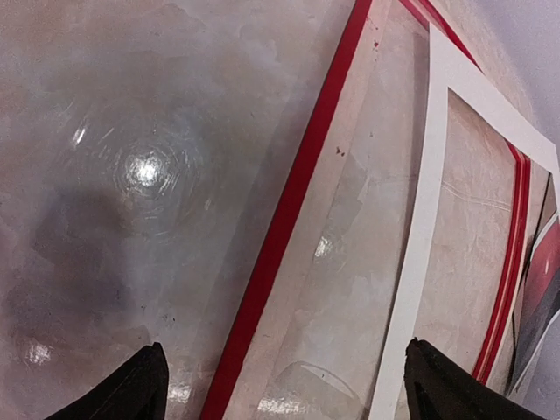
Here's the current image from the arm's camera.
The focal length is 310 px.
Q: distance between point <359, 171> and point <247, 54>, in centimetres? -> Approx. 8.9 centimetres
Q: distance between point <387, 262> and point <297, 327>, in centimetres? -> Approx. 7.3 centimetres
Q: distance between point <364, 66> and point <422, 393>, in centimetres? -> Approx. 15.3 centimetres
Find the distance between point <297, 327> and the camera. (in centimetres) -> Approx. 15.2 centimetres
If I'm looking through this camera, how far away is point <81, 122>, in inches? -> Approx. 4.0 inches
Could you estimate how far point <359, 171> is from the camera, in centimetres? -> Approx. 17.3 centimetres
